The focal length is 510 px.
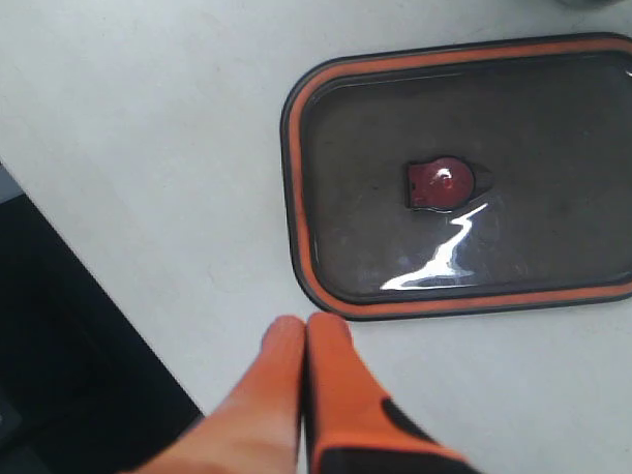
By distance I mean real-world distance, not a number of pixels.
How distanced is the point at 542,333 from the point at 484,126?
0.130m

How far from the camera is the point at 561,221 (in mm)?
306

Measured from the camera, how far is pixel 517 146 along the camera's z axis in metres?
0.302

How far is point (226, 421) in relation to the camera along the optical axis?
0.074 meters

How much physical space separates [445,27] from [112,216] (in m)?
0.226

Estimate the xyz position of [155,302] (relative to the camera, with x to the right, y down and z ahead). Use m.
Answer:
(-0.098, 0.040, 0.312)

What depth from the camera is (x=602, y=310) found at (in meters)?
0.313

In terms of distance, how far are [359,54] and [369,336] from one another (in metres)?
0.169

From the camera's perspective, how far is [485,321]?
1.030 feet

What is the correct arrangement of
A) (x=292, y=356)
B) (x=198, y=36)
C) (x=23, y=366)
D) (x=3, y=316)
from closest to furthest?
(x=292, y=356) → (x=198, y=36) → (x=23, y=366) → (x=3, y=316)

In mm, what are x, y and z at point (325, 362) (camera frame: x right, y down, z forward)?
(2, 23, 93)

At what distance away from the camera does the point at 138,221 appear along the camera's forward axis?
0.307m

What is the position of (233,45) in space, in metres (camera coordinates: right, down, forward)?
(-0.048, -0.112, 0.295)

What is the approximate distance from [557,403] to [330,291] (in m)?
0.155

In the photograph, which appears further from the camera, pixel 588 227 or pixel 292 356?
pixel 588 227

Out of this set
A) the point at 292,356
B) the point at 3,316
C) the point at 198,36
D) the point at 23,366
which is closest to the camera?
the point at 292,356

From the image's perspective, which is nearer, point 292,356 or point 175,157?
point 292,356

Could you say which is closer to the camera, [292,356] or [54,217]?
[292,356]

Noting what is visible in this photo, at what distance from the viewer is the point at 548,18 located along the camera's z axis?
0.963ft

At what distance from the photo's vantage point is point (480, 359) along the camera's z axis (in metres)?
0.316

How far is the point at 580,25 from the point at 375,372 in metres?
0.237

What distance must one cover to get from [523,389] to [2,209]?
469mm

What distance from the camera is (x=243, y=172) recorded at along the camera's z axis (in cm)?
30.3
